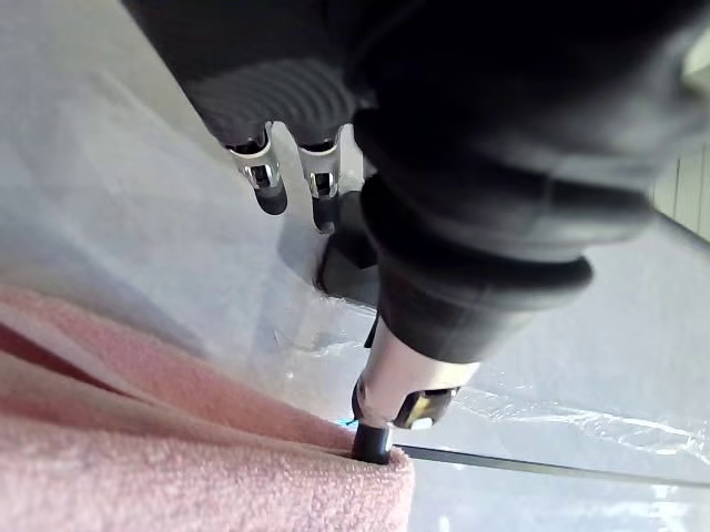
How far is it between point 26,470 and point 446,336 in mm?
88

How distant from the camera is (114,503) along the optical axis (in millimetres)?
75

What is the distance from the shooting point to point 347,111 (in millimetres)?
70

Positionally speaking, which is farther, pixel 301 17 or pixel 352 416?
pixel 352 416

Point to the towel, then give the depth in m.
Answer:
(166, 453), 0.084 m

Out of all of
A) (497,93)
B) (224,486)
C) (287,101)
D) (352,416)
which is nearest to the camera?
(497,93)

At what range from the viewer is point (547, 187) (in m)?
0.048

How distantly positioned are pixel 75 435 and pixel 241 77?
0.085 metres

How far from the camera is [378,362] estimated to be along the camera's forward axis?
8.8cm

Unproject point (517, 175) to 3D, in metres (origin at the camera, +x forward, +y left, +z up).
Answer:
(0.048, -0.022, 0.014)

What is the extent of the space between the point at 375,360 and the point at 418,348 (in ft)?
0.063

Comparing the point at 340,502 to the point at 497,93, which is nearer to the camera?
the point at 497,93

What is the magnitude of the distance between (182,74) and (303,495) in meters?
0.117

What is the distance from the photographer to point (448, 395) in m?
0.093

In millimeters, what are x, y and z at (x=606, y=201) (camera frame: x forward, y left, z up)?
(50, -36, 11)

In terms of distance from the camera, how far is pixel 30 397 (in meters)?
0.091

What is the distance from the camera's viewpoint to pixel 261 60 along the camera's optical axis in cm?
6.0

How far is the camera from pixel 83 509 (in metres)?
0.071
